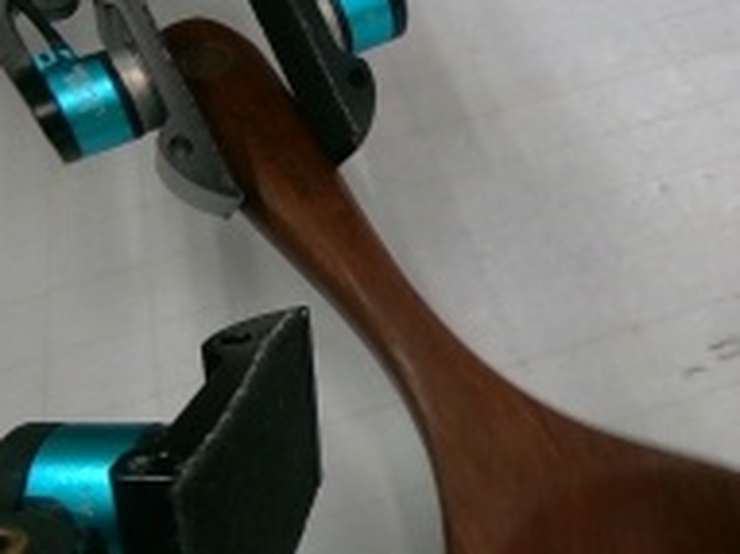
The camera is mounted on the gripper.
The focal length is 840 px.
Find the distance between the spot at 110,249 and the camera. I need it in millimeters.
About 215 millimeters
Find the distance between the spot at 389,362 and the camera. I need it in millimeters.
About 123 millimeters
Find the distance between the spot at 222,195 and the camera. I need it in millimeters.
About 148 millimeters
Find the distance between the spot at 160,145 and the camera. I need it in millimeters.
About 146 millimeters
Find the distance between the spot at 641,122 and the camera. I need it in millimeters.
About 209 millimeters
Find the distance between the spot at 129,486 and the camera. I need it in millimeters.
About 69 millimeters
